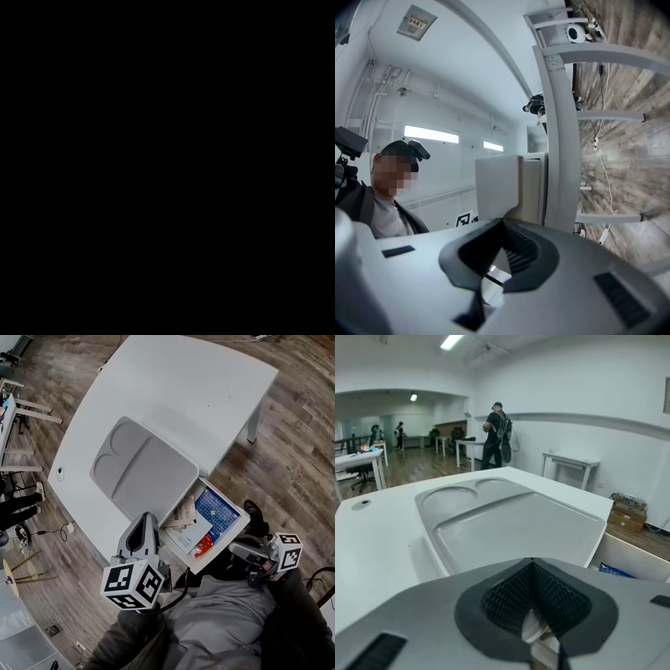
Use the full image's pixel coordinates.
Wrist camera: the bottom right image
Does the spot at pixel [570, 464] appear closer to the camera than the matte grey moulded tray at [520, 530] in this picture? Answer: no
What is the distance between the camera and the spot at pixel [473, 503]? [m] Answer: approximately 0.204 meters
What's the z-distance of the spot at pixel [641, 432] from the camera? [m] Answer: approximately 1.113 meters
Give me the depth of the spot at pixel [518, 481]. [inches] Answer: approximately 22.8 inches
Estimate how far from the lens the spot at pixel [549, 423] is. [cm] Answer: approximately 218.4 centimeters
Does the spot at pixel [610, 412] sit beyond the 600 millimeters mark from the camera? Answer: yes
